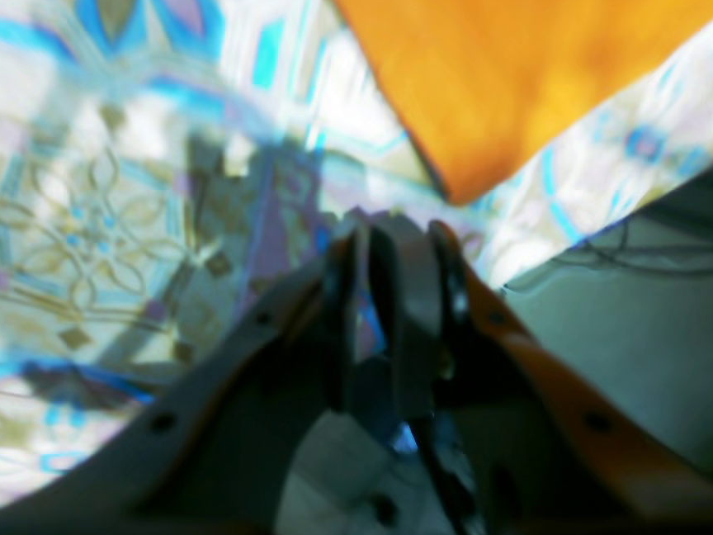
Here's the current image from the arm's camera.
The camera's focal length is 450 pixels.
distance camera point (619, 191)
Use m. That's 0.168 metres.
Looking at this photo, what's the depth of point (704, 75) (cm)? Somewhere near 15.7 centimetres.
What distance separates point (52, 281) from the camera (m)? Close to 0.149 metres.
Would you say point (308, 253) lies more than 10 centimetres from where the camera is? yes
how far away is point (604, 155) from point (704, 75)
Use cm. Best guess: 4.7 centimetres.
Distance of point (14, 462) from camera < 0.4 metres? yes
